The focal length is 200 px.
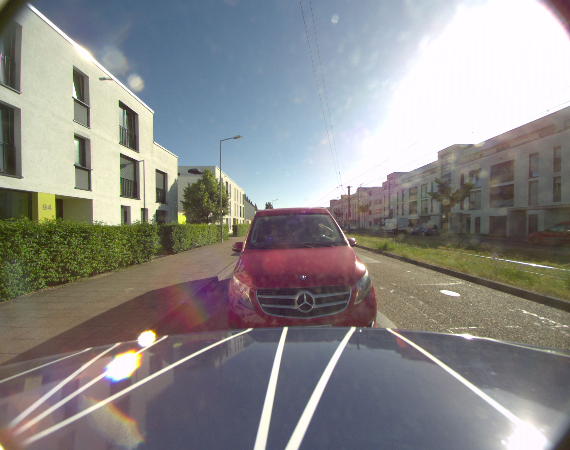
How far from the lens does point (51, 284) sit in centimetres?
455

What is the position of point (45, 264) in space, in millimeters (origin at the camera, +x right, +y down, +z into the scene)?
(-5249, 820, 4368)

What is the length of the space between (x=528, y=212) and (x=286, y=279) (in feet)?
102

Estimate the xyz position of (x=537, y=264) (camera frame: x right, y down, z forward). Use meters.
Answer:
(9.76, 1.46, 7.77)

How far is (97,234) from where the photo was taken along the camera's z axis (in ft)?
18.0

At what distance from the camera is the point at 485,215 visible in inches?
988

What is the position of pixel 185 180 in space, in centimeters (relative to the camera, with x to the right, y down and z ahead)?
(-1156, -538, 2291)

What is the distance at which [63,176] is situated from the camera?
8.04 m

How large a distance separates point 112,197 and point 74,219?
1.81m

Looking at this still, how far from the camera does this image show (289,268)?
8.33 feet

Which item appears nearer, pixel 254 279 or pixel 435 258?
pixel 254 279

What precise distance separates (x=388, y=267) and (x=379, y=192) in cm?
5749

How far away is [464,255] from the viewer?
1012cm

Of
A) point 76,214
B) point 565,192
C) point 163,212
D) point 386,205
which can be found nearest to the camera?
point 76,214

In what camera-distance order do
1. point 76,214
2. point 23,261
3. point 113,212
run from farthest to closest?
1. point 113,212
2. point 76,214
3. point 23,261

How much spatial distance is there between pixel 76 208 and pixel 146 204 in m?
3.77

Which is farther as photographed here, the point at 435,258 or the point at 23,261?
the point at 435,258

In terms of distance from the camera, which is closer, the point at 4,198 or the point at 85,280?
the point at 85,280

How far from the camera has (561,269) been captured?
270 inches

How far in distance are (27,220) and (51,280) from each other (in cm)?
485

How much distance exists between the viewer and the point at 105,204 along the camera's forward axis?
32.6ft

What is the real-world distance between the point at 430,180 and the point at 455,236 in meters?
16.0

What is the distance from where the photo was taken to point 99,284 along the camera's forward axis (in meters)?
5.30
